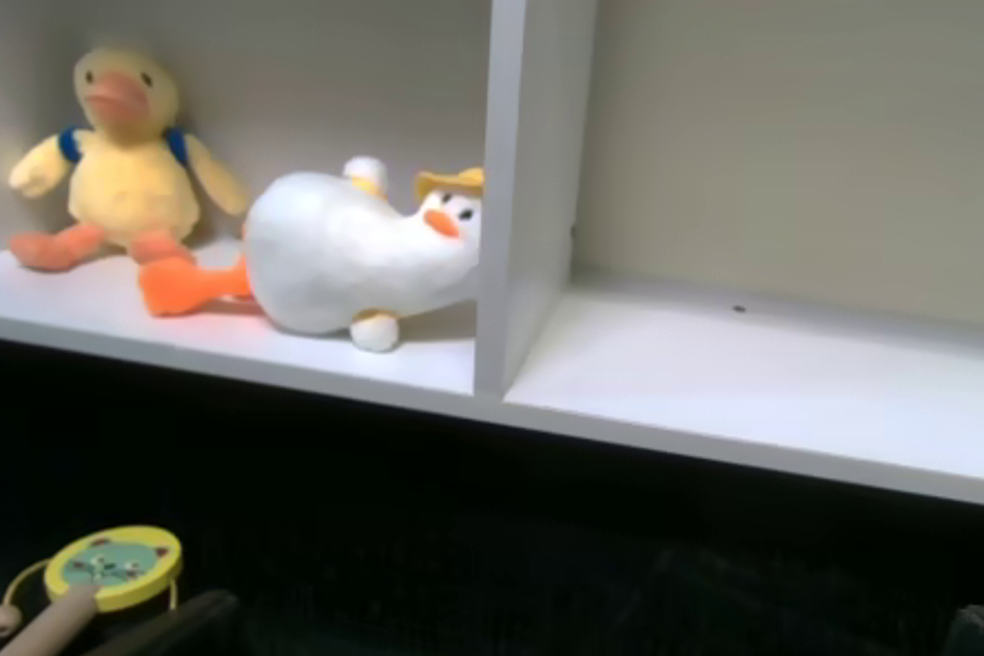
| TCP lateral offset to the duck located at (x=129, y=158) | left: 10.5 in |
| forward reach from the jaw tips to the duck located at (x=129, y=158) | 13.2 in |
